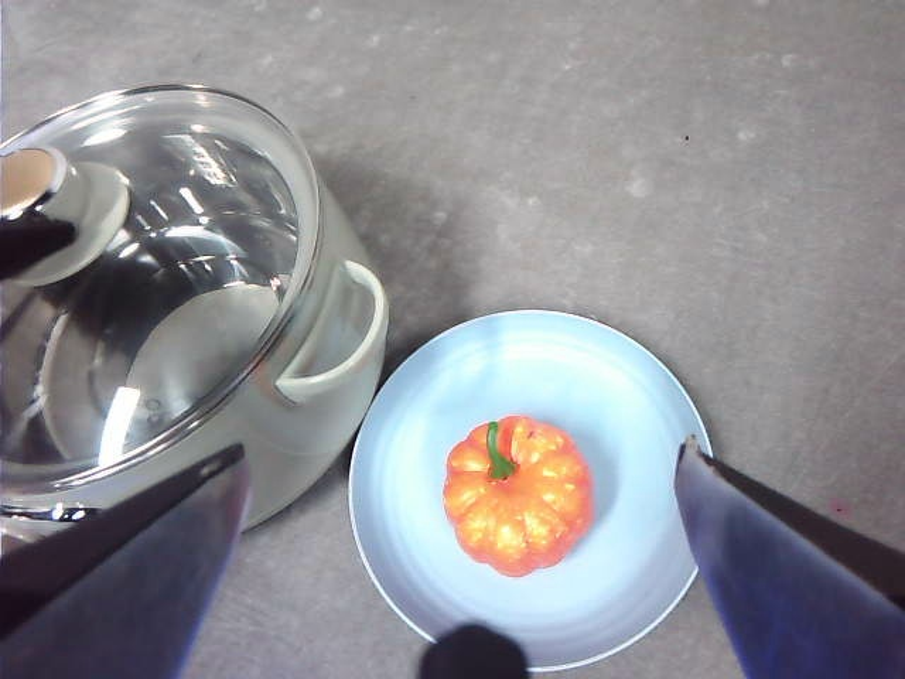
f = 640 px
Give the horizontal offset in the image from the fingertips to the plate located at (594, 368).
Answer:
8.1 centimetres right.
L/R offset to the pumpkin from the tips?
Answer:
2.7 centimetres right.
I want to know the distance between the gripper fingertips and the steamer.
Answer:
16.7 centimetres.
What is the up/down distance the TCP must travel in the tool frame to align with the pumpkin?
Answer:
11.3 centimetres down.
how far till the fingertips are even with the pumpkin
Answer:
15.0 centimetres.
How far does the hand need to go straight ahead to be even with the plate?
Answer:
24.1 centimetres.
